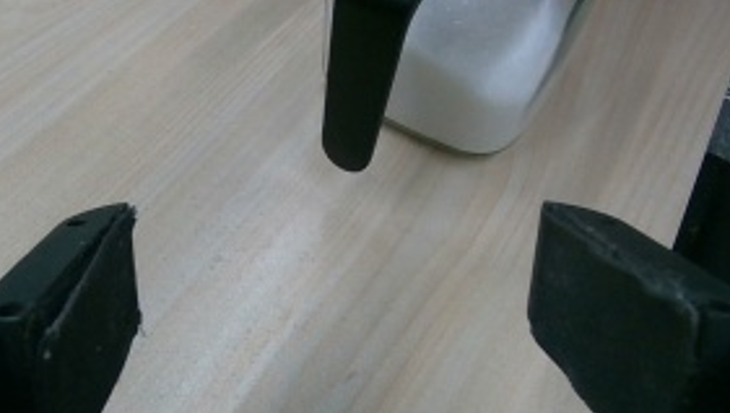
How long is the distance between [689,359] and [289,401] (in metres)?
0.10

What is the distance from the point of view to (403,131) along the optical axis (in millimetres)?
196

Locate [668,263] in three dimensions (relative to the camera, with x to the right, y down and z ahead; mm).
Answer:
(40, 8, 82)

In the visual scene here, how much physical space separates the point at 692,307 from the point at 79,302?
0.249ft

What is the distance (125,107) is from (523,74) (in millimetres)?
131

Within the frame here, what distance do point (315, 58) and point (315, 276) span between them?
0.09 meters

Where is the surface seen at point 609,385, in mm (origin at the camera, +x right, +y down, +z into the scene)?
(34, 26, 86)

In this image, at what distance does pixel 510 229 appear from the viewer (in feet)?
0.59

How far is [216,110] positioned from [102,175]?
0.148ft

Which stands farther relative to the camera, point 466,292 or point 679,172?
point 679,172

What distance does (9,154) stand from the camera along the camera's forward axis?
17.3 centimetres

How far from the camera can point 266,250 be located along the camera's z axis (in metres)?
0.17

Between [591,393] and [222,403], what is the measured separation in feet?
0.29

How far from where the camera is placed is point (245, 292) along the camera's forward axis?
158mm

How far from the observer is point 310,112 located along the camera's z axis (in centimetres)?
19.7

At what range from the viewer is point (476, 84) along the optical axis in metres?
0.17

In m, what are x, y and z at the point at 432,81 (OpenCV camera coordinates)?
(0.020, -0.038, 0.174)

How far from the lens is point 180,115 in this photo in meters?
0.19

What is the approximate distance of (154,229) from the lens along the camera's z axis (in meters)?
0.17

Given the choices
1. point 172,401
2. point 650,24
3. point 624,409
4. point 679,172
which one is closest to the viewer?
point 624,409

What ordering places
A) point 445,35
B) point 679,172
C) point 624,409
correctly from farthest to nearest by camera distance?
point 679,172, point 445,35, point 624,409

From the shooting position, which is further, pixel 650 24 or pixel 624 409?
pixel 650 24

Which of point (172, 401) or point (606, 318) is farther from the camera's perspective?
point (172, 401)
